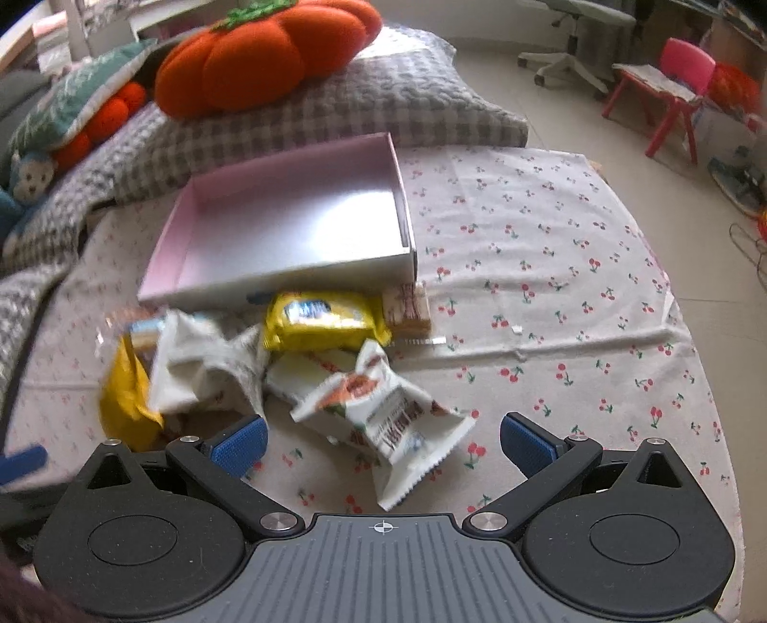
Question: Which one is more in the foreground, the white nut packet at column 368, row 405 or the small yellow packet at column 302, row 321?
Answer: white nut packet

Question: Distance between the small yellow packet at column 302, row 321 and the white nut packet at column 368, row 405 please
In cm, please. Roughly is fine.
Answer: 8

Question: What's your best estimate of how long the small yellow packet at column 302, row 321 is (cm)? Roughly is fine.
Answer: 9

